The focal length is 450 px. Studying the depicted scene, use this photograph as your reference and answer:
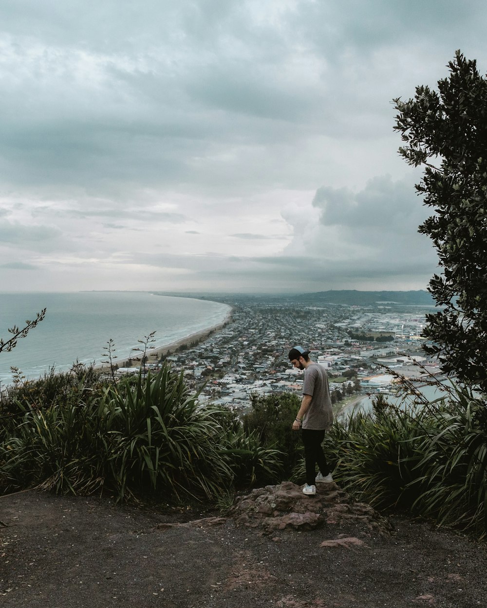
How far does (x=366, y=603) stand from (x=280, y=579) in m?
0.69

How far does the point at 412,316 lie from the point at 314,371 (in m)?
22.7

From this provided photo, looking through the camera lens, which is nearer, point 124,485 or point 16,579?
point 16,579

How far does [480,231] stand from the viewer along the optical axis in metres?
4.32

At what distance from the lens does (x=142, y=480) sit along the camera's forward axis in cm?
590

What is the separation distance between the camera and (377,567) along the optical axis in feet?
12.4

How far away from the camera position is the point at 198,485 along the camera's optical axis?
6164mm

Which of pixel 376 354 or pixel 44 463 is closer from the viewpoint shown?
pixel 44 463

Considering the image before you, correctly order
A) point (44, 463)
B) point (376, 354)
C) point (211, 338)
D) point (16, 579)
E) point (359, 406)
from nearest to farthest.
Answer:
point (16, 579)
point (44, 463)
point (359, 406)
point (376, 354)
point (211, 338)

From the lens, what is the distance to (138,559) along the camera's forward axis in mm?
3988

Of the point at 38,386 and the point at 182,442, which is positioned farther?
the point at 38,386

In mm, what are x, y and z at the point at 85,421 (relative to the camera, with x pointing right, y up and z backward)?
(-2169, -1615, -6125)

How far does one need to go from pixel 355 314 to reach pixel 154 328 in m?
20.1

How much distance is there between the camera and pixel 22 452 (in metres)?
6.33

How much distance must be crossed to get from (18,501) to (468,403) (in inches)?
220

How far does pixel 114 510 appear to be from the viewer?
5.21 metres

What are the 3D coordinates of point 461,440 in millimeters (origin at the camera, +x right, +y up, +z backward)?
(2474, -1548, -5055)

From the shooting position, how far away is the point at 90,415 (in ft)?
20.7

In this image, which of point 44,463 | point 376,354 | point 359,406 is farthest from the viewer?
point 376,354

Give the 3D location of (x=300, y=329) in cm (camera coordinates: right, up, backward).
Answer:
(367, -165, -2888)

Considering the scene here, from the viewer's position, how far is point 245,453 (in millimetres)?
7012

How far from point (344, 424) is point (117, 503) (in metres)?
3.98

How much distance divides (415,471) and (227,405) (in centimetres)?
469
